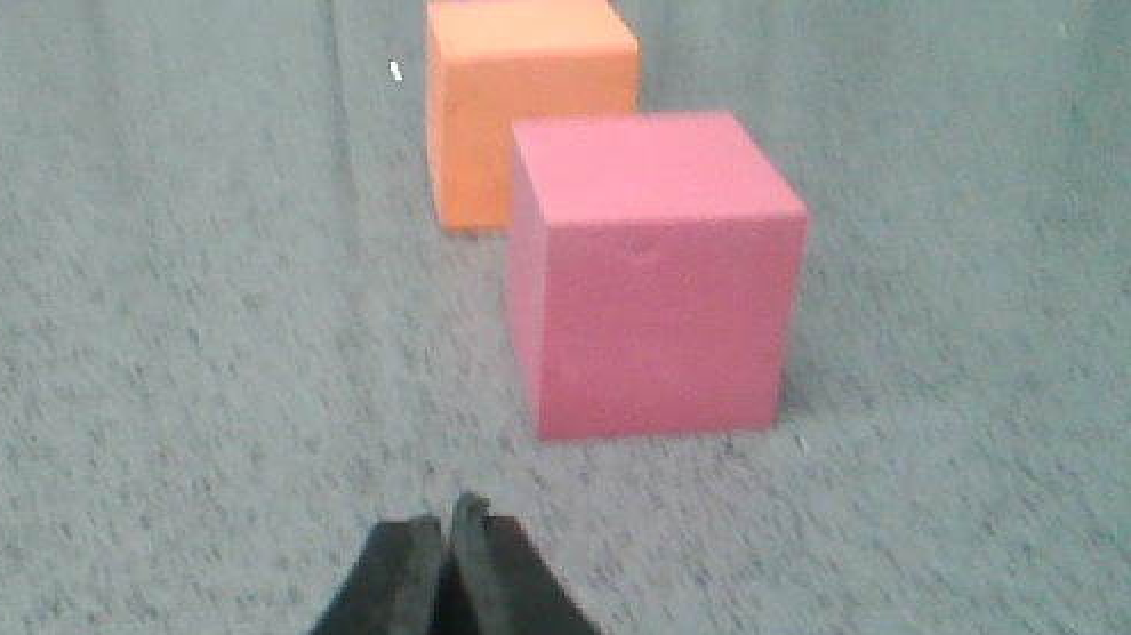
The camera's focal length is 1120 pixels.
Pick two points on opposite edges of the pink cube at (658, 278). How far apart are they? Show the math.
Actual size ≈ 8.4 cm
Endpoints: (653, 114), (663, 432)
Size in pixels = sqrt((663 - 653)^2 + (432 - 114)^2) = 318 px
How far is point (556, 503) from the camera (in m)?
0.261
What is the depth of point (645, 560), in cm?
24.4
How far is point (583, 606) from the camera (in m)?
0.233
